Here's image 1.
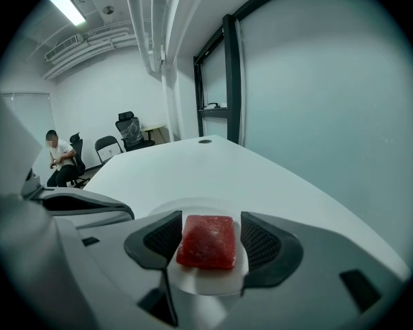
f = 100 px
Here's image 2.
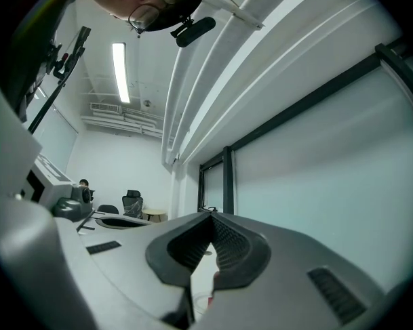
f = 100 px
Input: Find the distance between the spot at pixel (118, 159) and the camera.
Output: 7.8 feet
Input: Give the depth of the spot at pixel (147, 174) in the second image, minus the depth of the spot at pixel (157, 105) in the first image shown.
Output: 1.7 feet
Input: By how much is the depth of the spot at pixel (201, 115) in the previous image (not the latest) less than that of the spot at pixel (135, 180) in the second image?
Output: 2.8 feet
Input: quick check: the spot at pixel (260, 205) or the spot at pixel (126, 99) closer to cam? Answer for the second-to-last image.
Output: The spot at pixel (260, 205)
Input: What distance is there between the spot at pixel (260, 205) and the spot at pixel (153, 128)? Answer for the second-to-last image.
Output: 7.5 feet
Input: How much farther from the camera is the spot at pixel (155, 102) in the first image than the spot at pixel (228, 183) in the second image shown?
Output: 3.0 feet
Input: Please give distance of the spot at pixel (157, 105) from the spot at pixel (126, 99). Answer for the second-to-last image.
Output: 2.5 feet
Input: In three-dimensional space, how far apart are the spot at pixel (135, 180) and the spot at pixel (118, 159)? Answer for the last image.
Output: 2.6 feet
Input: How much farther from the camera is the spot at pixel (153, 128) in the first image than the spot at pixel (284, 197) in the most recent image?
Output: 4.3 feet
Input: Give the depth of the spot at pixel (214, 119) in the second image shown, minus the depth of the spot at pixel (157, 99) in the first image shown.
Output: -3.0 feet
